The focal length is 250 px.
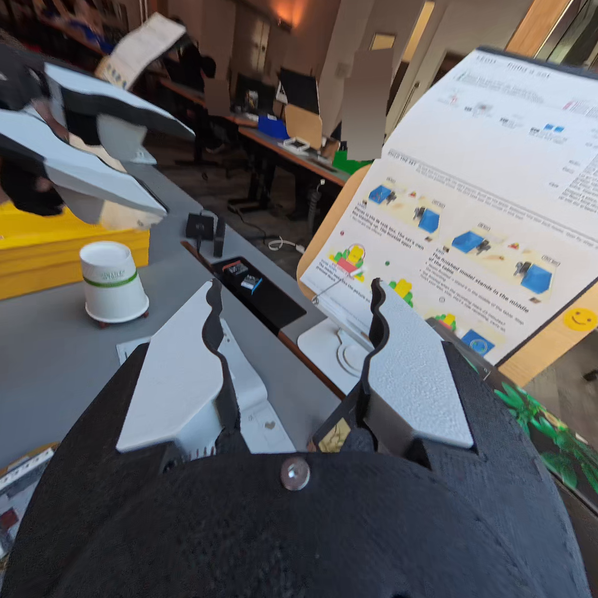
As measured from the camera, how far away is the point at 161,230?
26.62 inches

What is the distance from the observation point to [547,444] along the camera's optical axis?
0.167 metres

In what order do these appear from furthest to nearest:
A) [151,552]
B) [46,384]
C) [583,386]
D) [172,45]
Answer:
[583,386]
[172,45]
[46,384]
[151,552]

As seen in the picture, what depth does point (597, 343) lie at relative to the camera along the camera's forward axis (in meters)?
2.587

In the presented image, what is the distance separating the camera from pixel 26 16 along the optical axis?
11.780ft

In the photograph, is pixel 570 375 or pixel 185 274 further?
pixel 570 375

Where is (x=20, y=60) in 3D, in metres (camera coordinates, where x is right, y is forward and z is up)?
(-0.187, 0.169, 0.160)

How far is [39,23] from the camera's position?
359.0 cm

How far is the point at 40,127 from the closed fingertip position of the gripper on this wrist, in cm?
18.1

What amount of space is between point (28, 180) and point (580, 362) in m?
3.417

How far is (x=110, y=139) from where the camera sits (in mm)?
224

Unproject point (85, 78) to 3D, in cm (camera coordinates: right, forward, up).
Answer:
(-16.5, 19.4, 17.1)

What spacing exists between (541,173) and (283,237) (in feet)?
7.077

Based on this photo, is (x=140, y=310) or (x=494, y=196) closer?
(x=494, y=196)

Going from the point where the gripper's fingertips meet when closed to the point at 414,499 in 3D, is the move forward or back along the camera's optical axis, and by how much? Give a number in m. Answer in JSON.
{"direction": "back", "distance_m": 0.107}

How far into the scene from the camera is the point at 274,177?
11.677 ft

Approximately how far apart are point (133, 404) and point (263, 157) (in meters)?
2.383

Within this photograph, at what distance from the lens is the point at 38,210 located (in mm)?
196

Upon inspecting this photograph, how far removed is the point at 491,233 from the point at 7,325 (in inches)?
26.98

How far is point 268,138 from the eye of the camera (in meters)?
2.028

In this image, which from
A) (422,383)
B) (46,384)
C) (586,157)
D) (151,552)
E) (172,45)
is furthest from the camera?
(172,45)

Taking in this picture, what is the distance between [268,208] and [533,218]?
2676 millimetres

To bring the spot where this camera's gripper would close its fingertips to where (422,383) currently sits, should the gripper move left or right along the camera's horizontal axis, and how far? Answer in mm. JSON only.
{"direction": "right", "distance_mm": 37}

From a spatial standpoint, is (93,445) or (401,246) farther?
(401,246)

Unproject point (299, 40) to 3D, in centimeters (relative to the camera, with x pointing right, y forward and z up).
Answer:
(0.9, 486.1, 501.2)

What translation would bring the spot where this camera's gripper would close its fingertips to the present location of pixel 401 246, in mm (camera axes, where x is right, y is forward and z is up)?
(144, 197, 60)

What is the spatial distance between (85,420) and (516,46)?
283.3 cm
